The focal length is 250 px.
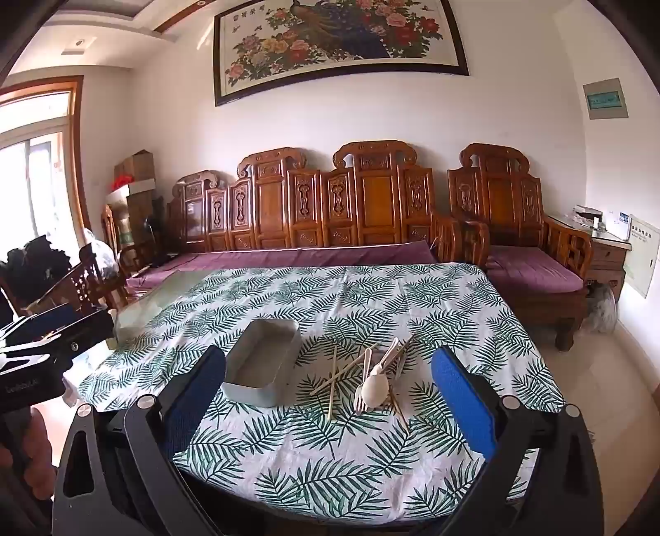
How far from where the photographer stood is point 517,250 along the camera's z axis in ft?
3.951

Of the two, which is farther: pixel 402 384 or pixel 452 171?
pixel 452 171

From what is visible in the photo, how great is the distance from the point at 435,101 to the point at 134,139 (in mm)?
2717

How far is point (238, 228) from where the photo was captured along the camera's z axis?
1738 millimetres

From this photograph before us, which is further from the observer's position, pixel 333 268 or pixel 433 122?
pixel 433 122

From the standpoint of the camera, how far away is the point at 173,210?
1.857m

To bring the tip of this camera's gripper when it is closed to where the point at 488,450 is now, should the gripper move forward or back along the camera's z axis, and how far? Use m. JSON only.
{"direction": "back", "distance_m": 0.076}

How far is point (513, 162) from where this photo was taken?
1198 millimetres

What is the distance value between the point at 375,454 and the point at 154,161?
2631 millimetres

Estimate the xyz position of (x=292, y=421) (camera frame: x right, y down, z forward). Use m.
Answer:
(-0.060, 0.238, 0.372)

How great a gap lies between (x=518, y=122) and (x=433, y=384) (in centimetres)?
178.6

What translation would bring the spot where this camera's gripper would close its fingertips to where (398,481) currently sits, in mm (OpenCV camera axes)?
(94, 239, 123)

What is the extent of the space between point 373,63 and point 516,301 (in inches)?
62.92

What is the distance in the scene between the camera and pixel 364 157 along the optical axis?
4.739ft

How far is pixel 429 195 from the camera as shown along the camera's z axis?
1405mm

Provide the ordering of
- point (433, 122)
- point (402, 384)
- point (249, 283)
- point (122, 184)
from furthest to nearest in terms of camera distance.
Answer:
point (122, 184), point (433, 122), point (249, 283), point (402, 384)

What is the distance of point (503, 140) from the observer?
1.191 metres

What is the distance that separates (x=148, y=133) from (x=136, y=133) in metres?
0.229

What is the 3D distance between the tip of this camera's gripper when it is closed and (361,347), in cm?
43.0

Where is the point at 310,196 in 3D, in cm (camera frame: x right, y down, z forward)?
(-11.4, -53.0, 157.6)

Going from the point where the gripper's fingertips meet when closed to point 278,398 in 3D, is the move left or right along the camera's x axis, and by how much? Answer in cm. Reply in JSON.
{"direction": "left", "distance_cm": 9.0}

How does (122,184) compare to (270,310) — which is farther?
(122,184)

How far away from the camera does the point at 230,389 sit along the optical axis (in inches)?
15.56

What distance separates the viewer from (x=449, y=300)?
0.662 metres

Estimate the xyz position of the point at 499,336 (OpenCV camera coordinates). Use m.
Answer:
(0.401, 0.136, 0.489)

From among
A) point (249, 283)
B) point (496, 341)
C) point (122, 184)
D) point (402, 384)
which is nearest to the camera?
point (402, 384)

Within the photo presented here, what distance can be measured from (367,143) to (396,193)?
0.366 metres
